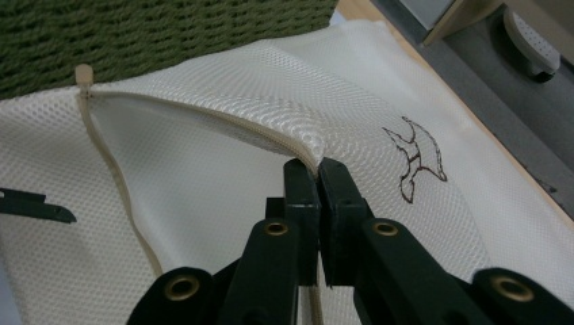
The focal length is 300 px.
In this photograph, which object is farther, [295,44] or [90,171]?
[295,44]

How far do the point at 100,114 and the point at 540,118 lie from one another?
1691 millimetres

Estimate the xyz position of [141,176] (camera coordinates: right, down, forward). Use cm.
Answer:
(-11.3, 1.1, 22.8)

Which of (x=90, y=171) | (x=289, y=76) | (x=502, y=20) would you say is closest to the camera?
(x=90, y=171)

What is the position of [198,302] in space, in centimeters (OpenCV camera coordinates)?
(-1.6, 2.5, 5.3)

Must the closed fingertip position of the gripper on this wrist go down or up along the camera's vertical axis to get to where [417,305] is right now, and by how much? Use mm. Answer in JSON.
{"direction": "down", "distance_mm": 17}

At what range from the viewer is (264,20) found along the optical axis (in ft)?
0.940

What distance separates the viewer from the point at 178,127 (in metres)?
0.244

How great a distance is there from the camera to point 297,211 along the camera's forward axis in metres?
0.079

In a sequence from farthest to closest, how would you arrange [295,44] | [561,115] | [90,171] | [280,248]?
1. [561,115]
2. [295,44]
3. [90,171]
4. [280,248]

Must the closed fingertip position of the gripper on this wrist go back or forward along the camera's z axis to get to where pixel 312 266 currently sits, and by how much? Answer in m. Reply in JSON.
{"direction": "back", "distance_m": 0.032}

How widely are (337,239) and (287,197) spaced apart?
0.018 metres

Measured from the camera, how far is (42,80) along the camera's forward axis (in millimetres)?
207

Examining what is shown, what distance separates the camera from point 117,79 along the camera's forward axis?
24.3 centimetres

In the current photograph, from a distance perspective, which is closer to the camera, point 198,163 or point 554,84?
point 198,163

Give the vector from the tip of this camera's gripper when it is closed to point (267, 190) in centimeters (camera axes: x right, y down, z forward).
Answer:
(-2.5, 1.7, 13.8)

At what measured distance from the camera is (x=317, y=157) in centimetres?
10.9

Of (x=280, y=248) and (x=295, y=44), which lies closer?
(x=280, y=248)

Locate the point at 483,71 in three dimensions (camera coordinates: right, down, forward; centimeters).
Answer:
(92.0, -42.4, 136.0)

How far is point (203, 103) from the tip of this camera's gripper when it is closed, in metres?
0.058

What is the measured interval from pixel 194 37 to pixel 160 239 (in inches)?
6.70

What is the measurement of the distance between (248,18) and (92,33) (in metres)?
0.129

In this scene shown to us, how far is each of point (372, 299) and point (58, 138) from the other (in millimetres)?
222

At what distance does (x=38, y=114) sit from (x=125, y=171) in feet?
0.208

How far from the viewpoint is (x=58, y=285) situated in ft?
0.633

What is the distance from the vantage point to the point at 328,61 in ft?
1.041

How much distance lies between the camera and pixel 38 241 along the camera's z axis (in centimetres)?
19.6
